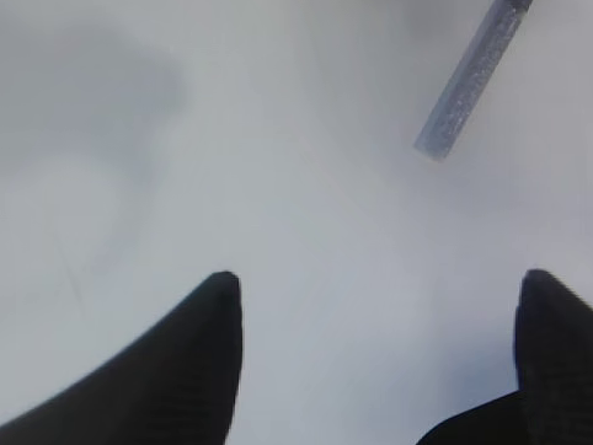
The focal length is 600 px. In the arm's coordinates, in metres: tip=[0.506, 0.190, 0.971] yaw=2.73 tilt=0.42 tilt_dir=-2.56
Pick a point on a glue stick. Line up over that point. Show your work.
Glue stick: pixel (482, 54)
Where the gripper would land: (283, 204)
Offset right in the image ~ 0.110 m
Offset up in the image ~ 0.083 m
Image right, in the arm's axes = (cos(yaw), sin(yaw)) = (cos(2.73), sin(2.73)) = (-0.916, 0.400)
Image up, in the arm's axes = (-sin(yaw), cos(yaw)) = (-0.400, -0.916)
Move = offset right * image right + offset up * image up = 0.110 * (-0.916, 0.400) + 0.083 * (-0.400, -0.916) = (-0.134, -0.032) m
Target = tip + move = (0.506, 0.190) + (-0.134, -0.032) = (0.372, 0.158) m
Distance to move = sqrt((-0.134)**2 + (-0.032)**2) = 0.138 m
Lined up to begin with (within 0.02 m)? 0.138 >= 0.02, so no
